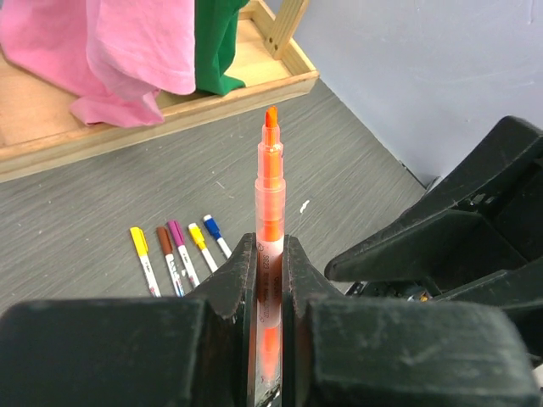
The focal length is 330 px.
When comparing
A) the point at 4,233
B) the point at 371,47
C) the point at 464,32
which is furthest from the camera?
the point at 371,47

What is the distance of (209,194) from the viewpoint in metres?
0.522

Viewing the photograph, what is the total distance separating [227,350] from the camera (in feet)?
0.198

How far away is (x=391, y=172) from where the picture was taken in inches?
27.91

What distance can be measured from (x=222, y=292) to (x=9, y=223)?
442mm

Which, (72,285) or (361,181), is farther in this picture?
(361,181)

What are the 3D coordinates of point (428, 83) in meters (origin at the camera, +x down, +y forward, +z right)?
(-0.246, 0.670, 0.317)

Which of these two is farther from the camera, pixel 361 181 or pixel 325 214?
pixel 361 181

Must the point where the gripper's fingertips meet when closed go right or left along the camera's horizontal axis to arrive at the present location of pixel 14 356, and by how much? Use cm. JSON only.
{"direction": "left", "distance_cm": 2.2}

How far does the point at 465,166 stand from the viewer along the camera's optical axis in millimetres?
168

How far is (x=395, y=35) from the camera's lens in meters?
0.659

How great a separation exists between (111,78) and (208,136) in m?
0.274

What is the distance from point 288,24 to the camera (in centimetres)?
64.5

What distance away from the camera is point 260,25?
728 mm

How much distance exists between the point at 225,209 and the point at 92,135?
0.211 meters

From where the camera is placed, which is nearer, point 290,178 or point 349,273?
point 349,273

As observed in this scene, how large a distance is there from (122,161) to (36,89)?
0.162m

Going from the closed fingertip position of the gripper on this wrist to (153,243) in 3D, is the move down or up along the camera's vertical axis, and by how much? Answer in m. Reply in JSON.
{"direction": "down", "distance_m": 0.037}

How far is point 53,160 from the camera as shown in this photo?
1.427 ft

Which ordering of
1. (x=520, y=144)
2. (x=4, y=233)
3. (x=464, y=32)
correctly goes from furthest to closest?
1. (x=464, y=32)
2. (x=4, y=233)
3. (x=520, y=144)

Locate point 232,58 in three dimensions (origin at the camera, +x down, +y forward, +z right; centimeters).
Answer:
(-20.6, 46.4, -5.6)

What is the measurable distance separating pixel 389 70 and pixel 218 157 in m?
0.424

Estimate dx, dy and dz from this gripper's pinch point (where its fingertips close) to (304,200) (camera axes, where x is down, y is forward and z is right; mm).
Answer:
(-24, 438, 59)

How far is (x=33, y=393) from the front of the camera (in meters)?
0.030

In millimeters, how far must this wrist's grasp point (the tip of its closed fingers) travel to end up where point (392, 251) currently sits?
66

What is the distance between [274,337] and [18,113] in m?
0.506

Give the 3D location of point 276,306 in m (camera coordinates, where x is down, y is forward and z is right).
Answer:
(0.041, 0.135, 0.002)
